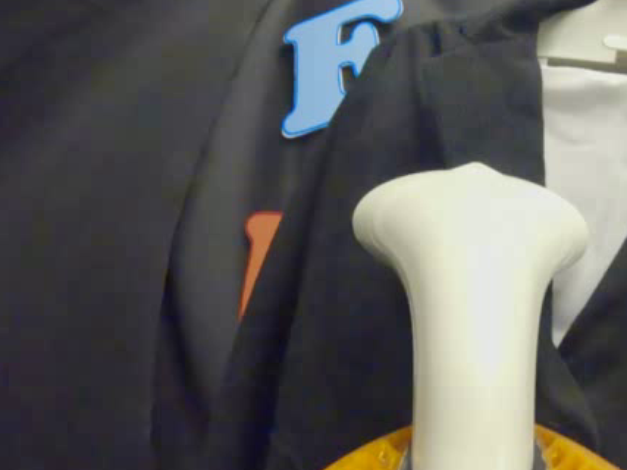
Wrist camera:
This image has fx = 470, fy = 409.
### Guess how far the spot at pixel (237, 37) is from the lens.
Estimated at 91 cm.

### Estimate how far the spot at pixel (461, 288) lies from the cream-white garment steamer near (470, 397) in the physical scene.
Around 4 cm.

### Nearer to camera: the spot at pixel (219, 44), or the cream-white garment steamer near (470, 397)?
The cream-white garment steamer near (470, 397) is closer to the camera.

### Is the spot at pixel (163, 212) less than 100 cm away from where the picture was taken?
yes

